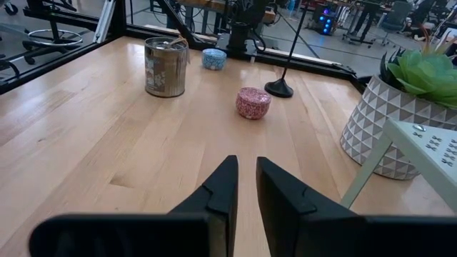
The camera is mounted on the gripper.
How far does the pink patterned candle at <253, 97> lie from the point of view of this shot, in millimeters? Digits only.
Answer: 415
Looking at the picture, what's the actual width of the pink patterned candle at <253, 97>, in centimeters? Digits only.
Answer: 6.0
